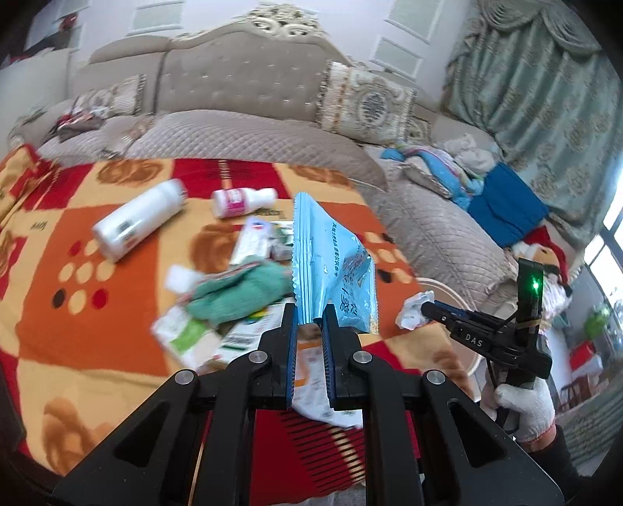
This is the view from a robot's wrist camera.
ok so the white roll at pixel (139, 220) and the wrapper at pixel (415, 309), which one is further away from the camera in this shot
Answer in a sentence. -> The more distant is the white roll.
The grey sofa at pixel (241, 128) is less than 500 millimetres from camera, true? -> nope
So how far away from us is the small pink-labelled bottle at pixel (241, 201) in this picture, in mm? Tell me briefly. -> Estimated at 433 millimetres.
Which of the shiny blue snack bag at pixel (331, 264) and pixel (354, 62) is the camera farther from? Answer in a sentence. -> The farther one is pixel (354, 62).
Give me the depth of pixel (108, 272). Report lengths in mm. Answer in a sentence. -> It's about 284 millimetres away.
What's the depth of pixel (210, 281) in this frame, in mm? Answer in a sentence. -> The depth is 256 millimetres.
Could you work out the distance between the white roll at pixel (139, 220) and the green cloth at pixel (237, 291), in mm? Tell me briefly. -> About 218 millimetres.
